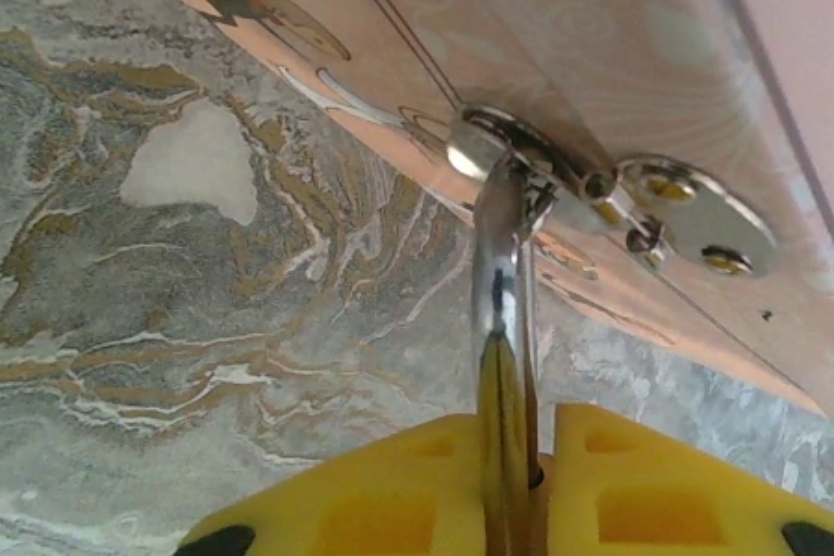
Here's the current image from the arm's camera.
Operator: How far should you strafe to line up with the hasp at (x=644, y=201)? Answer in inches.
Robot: The left-right offset of the hasp at (x=644, y=201) with respect to the end effector is 0.5 inches right.
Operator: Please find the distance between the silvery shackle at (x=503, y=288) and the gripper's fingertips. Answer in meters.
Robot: The gap from the gripper tips to the silvery shackle at (x=503, y=288) is around 0.033 meters.
